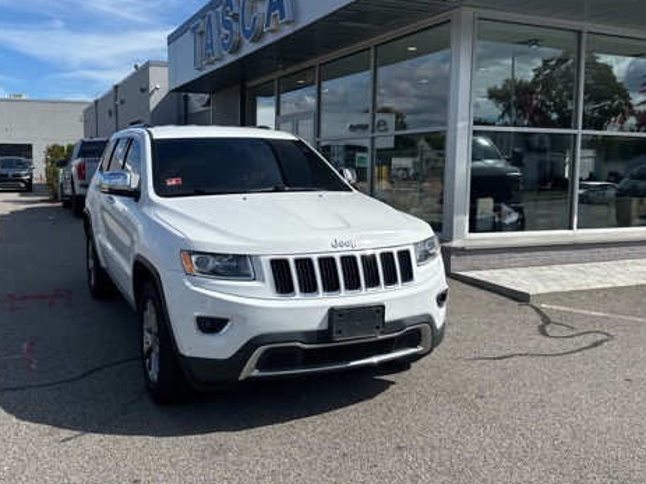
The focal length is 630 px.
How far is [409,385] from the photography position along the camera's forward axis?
453 centimetres

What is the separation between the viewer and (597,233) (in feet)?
32.2

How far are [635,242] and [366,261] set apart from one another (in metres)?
7.55

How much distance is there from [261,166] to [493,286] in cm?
372

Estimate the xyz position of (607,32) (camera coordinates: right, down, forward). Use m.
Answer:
(4.26, -3.15, 9.64)

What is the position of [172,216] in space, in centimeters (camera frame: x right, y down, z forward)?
(-98, -16, 404)

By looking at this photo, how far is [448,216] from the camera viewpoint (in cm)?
877

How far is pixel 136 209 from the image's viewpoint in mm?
4607

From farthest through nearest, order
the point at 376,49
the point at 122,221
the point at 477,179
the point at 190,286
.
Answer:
the point at 376,49 → the point at 477,179 → the point at 122,221 → the point at 190,286

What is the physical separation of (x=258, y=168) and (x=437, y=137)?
4587 millimetres

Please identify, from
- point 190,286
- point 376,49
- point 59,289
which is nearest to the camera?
point 190,286

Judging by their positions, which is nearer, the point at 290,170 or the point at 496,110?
the point at 290,170

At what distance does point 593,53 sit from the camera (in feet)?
31.8

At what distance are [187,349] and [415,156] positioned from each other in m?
6.84

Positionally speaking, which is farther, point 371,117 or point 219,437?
point 371,117

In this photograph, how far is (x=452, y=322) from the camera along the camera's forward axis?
246 inches

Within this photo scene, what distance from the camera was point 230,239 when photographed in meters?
3.62

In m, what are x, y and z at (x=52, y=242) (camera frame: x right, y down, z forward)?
(-4.97, 0.00, 11.27)

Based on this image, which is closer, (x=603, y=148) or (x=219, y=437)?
(x=219, y=437)

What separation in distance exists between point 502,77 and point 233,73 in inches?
278

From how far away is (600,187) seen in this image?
32.9 feet

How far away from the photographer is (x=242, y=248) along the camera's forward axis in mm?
3557

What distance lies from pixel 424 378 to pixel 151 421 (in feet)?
6.56
